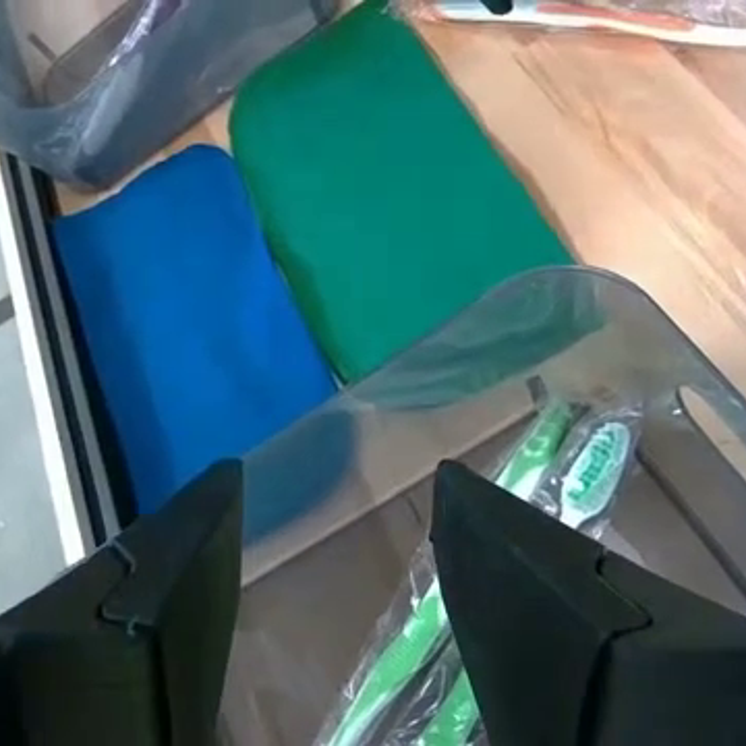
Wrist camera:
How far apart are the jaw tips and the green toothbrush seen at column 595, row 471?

My estimate: 13.0 cm.

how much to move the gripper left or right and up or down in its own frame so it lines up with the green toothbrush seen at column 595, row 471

Move the gripper 8.4 cm to the right and 4.3 cm down.

